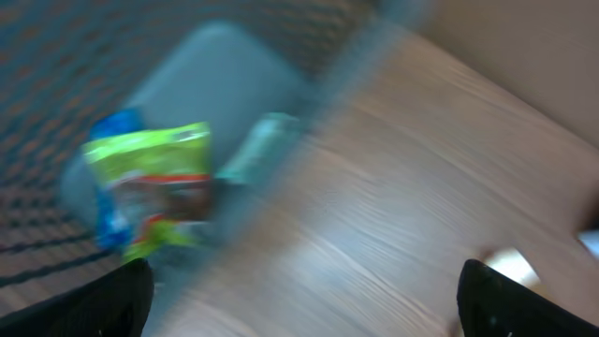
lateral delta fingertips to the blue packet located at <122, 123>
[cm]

left by 24.9 cm

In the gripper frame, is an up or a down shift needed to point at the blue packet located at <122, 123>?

down

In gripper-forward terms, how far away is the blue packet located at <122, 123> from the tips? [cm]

33.5 cm

